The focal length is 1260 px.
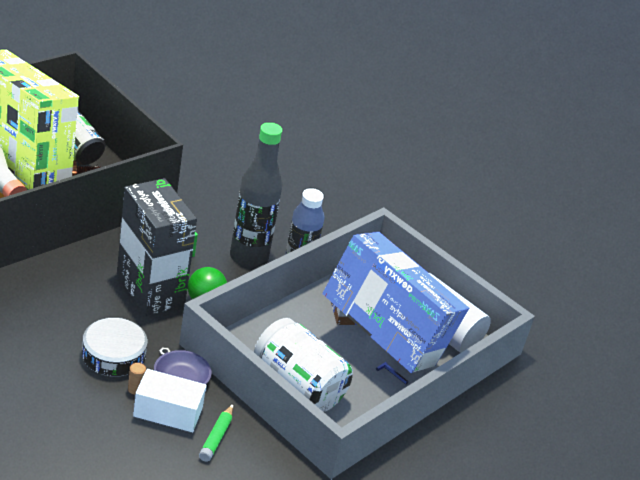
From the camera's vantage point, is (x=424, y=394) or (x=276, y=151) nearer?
(x=424, y=394)

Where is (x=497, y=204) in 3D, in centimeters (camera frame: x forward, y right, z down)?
(213.9, 30.1, -6.0)

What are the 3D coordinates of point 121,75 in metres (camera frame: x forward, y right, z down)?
(2.257, -0.355, -0.294)

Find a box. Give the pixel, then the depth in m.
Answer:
[169,400], 1.593 m

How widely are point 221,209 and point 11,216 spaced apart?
14.35 inches

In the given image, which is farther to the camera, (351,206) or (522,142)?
(522,142)

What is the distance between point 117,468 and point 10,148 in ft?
1.838

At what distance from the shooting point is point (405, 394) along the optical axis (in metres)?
1.629

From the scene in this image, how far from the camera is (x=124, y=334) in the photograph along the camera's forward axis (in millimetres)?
1685

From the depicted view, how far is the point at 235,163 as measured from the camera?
2.102 metres

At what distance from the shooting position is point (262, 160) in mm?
1794

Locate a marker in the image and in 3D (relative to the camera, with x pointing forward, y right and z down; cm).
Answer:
(216, 435), at (159.8, -13.1, 24.8)

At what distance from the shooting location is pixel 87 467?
1.542 meters

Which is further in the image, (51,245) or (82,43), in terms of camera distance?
(82,43)

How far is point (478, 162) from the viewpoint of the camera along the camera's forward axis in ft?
7.321

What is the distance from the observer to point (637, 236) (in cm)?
213.5

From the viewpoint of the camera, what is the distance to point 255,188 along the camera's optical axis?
181.0 centimetres

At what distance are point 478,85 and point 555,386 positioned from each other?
82.2 centimetres

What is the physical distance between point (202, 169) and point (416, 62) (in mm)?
604
